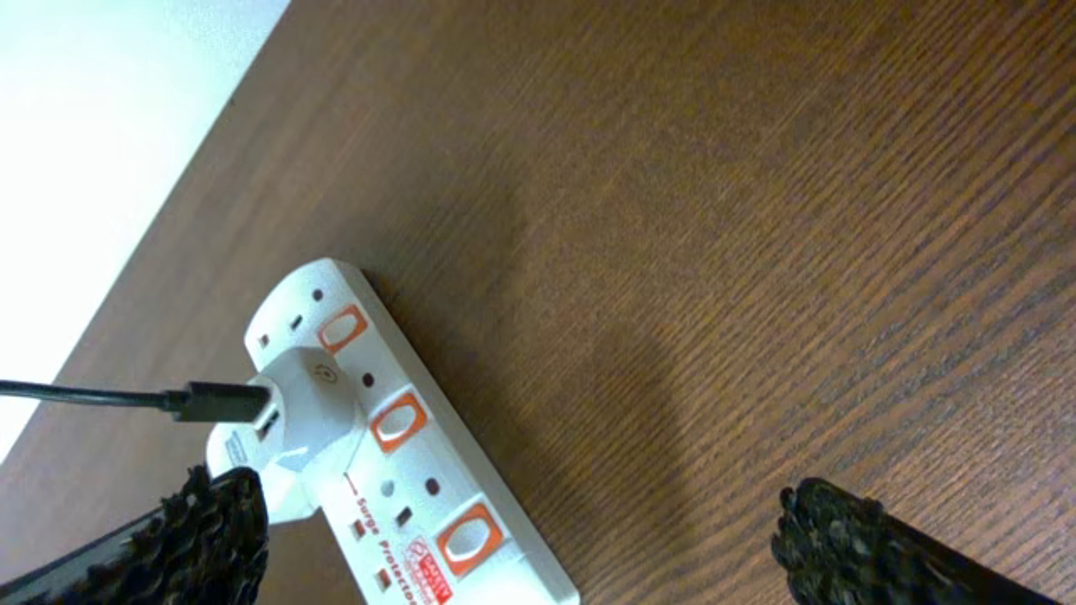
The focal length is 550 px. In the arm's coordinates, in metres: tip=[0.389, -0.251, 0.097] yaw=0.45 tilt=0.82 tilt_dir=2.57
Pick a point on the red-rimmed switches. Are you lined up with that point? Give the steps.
Red-rimmed switches: at (399, 420)
Where the gripper would land if it went straight down: (687, 469)
Gap right in the image ~ -0.108 m
Gap up in the image ~ 0.016 m
Image right, in the arm's axes = (cos(yaw), sin(yaw)) = (cos(0.45), sin(0.45)) = (0.900, 0.435)
Image up, in the arm's axes = (-sin(yaw), cos(yaw)) = (-0.435, 0.900)
Move = gap right * image right + gap up * image up = -0.108 * (0.900, 0.435) + 0.016 * (-0.435, 0.900) = (-0.104, -0.033) m
New position = tip + move = (0.389, -0.251) + (-0.104, -0.033) = (0.285, -0.284) m
Length of the move = sqrt((-0.104)**2 + (-0.033)**2) = 0.109 m
Lined up (within 0.02 m)? 0.109 >= 0.02, so no
